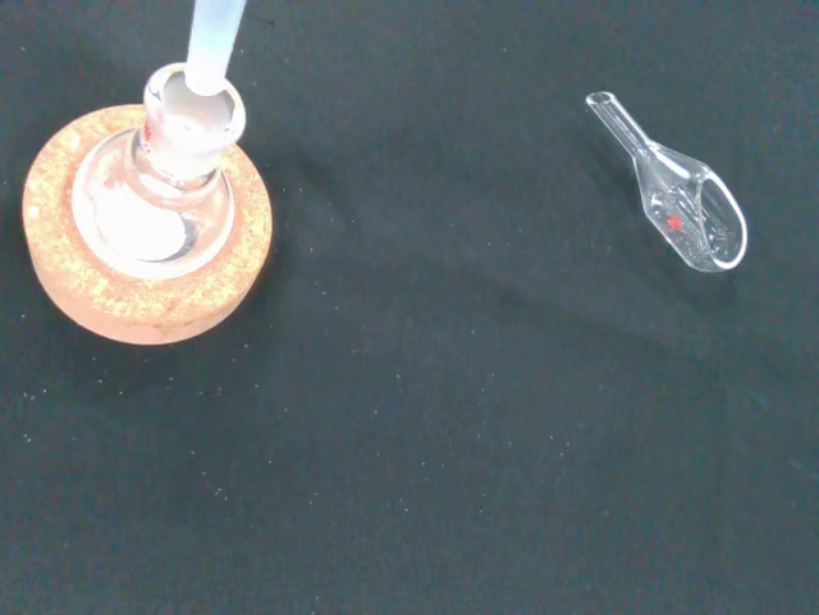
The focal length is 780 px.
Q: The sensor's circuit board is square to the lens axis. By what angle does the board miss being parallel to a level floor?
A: ~28 degrees
